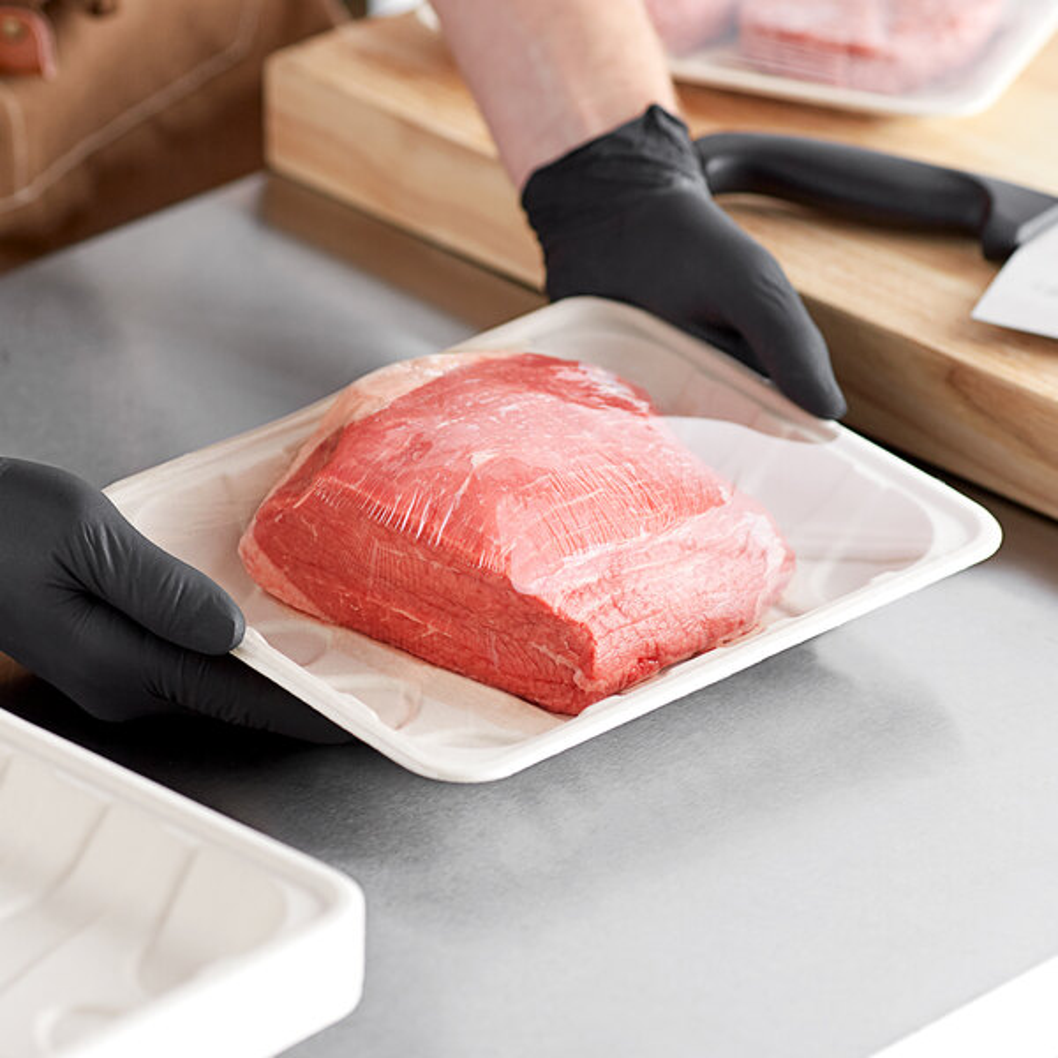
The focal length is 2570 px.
Which has more distance from the camera: the black nitrile glove at (x=674, y=254) or the raw red meat at (x=515, y=526)?
black nitrile glove
length the raw red meat at (x=515, y=526) please
Answer in inches. Number only.
6.6
What depth does the camera see the tray rim at (x=722, y=658) at (inches)? Number only.
30.9
